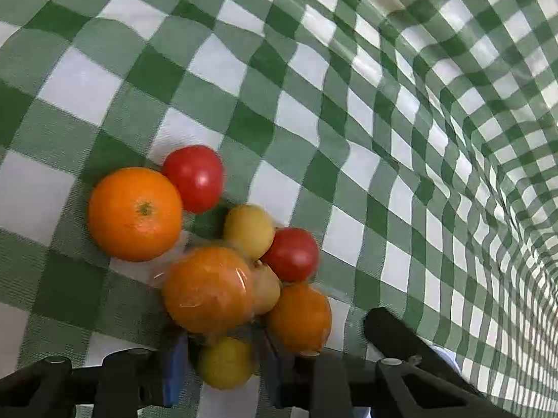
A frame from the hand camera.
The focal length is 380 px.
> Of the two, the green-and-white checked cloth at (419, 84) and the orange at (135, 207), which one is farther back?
green-and-white checked cloth
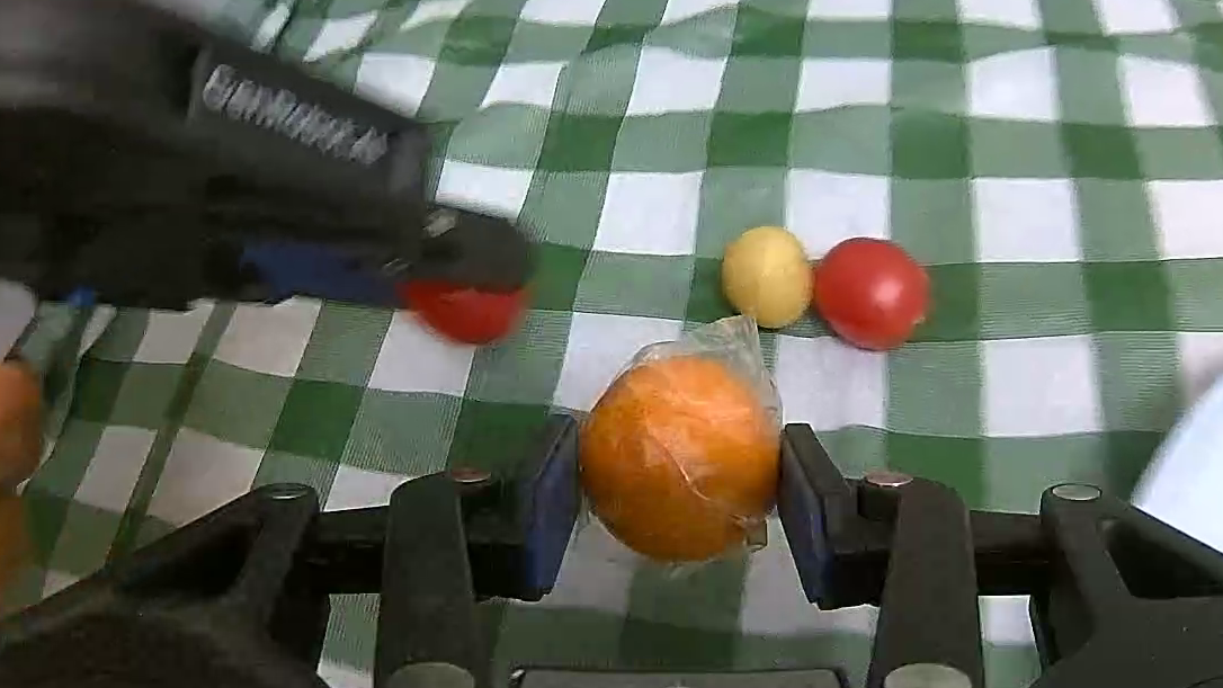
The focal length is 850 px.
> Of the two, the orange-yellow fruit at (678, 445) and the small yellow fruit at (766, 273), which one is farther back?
small yellow fruit
